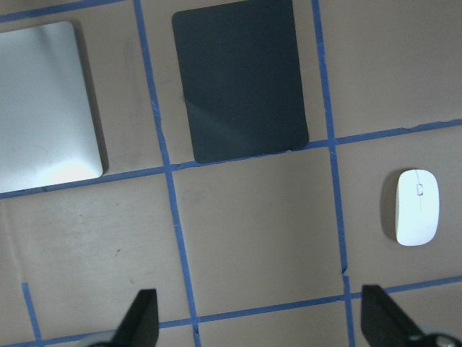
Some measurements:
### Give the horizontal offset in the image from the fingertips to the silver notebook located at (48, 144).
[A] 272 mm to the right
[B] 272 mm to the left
B

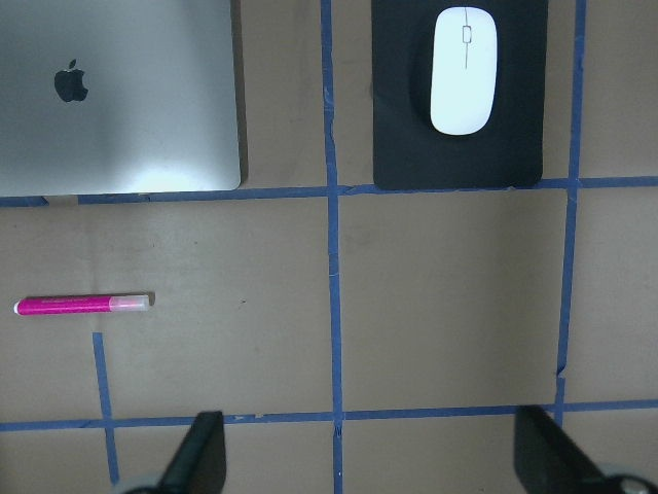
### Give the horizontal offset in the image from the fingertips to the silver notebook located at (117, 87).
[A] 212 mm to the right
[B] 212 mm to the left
B

